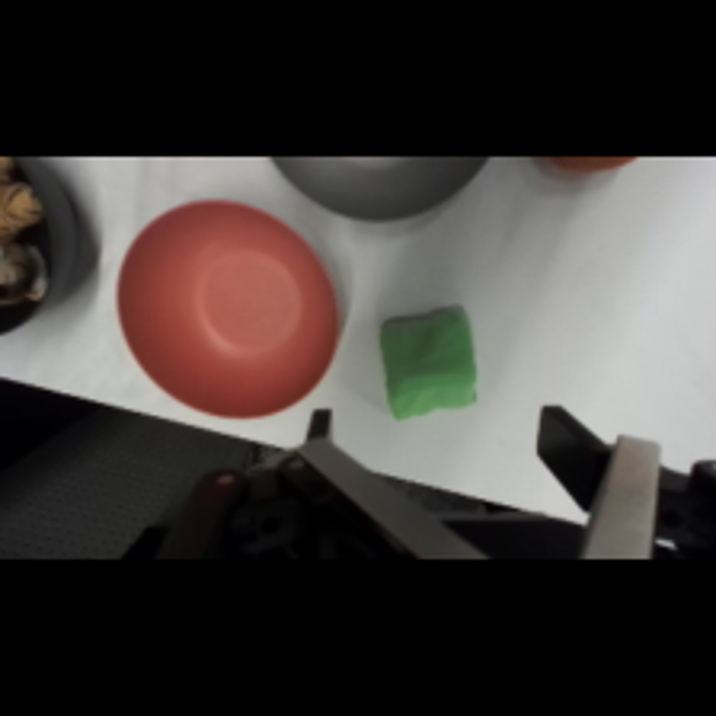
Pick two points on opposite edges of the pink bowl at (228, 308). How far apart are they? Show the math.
Actual size ~ 17.3 cm
Edges: (125, 258), (328, 360)
Apparent size = sqrt((328 - 125)**2 + (360 - 258)**2) = 227 px
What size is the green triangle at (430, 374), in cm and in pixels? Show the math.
Actual size ~ 8.6 cm
Edges: (420, 314), (437, 408)
Apparent size = sqrt((437 - 420)**2 + (408 - 314)**2) = 96 px
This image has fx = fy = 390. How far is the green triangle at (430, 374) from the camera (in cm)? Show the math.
Distance = focal length * actual size / apparent size = 390 * 8.6 / 96 = 34.9 cm
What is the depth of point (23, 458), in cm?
75.9
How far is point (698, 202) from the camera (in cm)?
31.9
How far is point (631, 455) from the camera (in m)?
0.101
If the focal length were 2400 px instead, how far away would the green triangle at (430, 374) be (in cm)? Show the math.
Distance = focal length * actual size / apparent size = 2400 * 8.6 / 96 = 215.0 cm
